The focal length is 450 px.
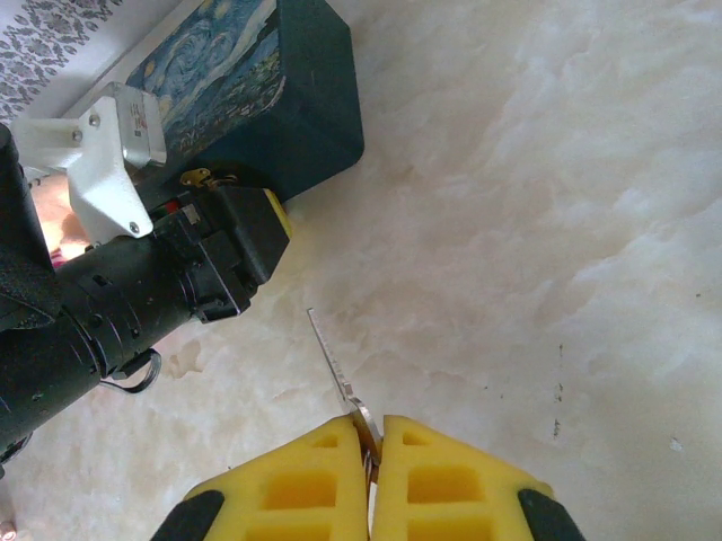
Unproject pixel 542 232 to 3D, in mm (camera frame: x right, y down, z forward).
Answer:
(83, -20, 203)

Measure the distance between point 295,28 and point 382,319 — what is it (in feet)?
0.557

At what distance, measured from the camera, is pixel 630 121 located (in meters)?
0.192

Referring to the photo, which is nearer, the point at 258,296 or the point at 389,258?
the point at 389,258

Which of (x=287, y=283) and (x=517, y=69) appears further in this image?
(x=287, y=283)

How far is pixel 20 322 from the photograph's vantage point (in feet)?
0.498

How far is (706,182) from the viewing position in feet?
0.558

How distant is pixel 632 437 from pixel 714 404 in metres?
0.029

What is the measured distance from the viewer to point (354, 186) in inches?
11.02

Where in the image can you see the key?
(333, 362)

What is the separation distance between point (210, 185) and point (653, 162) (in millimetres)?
219

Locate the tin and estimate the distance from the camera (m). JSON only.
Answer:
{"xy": [271, 90], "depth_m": 0.224}

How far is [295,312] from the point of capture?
285 millimetres

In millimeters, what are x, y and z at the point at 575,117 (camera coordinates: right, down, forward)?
(101, -74, 207)

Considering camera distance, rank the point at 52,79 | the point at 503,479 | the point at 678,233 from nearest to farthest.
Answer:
the point at 503,479 < the point at 678,233 < the point at 52,79

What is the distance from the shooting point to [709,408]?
0.154 m

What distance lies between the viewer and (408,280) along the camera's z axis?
0.787ft

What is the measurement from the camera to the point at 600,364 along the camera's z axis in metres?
0.177

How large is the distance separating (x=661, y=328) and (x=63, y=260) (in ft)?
1.479
